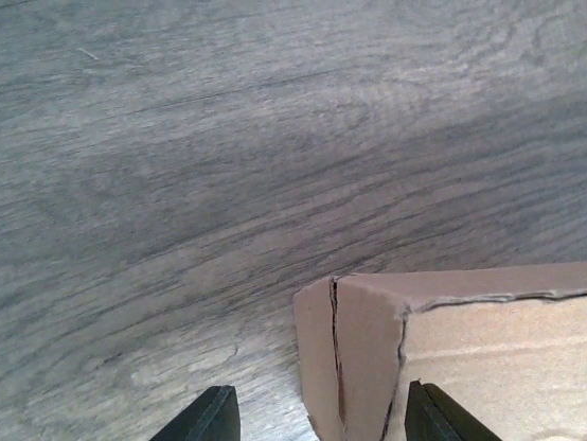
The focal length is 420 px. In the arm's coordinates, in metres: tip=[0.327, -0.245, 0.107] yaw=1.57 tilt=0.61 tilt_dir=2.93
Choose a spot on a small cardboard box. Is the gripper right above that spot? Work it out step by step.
Small cardboard box: pixel (544, 349)
Going straight down, the gripper lands at: (292, 368)
Gap right in the image ~ 0.059 m
Gap up in the image ~ 0.012 m
Image right, in the arm's axes = (cos(yaw), sin(yaw)) = (cos(1.57), sin(1.57)) = (0.001, 1.000)
Image up, in the arm's axes = (-sin(yaw), cos(yaw)) = (-1.000, 0.001)
Move = gap right * image right + gap up * image up = 0.059 * (0.001, 1.000) + 0.012 * (-1.000, 0.001) = (-0.012, 0.059) m
New position = tip + move = (0.327, -0.245) + (-0.012, 0.059) = (0.315, -0.186) m
Length of the move = sqrt((-0.012)**2 + 0.059**2) = 0.060 m
Lined up (within 0.02 m)? 0.060 >= 0.02, so no
